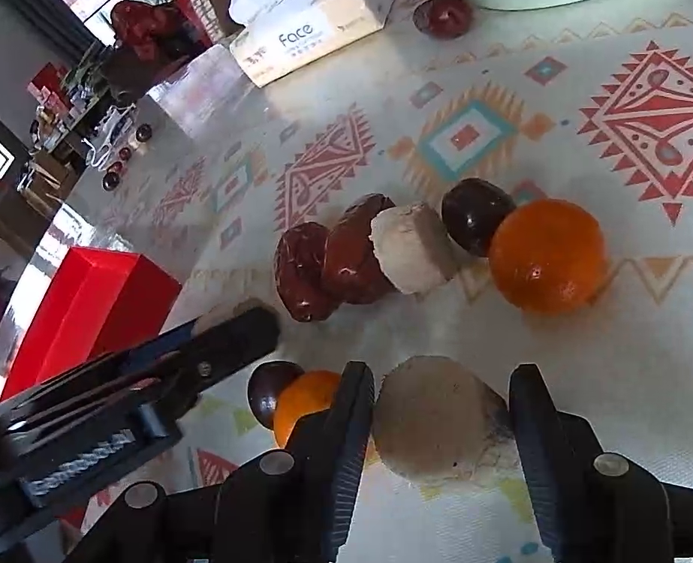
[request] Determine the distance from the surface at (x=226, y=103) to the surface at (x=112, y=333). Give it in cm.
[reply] 31.1 centimeters
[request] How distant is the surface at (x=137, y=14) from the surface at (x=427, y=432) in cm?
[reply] 397.9 centimeters
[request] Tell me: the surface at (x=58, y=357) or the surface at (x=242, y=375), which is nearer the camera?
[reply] The surface at (x=242, y=375)
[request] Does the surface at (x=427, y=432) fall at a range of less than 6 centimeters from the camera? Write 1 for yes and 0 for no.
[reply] 0
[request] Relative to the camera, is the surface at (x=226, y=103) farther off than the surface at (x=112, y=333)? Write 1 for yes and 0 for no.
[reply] 1
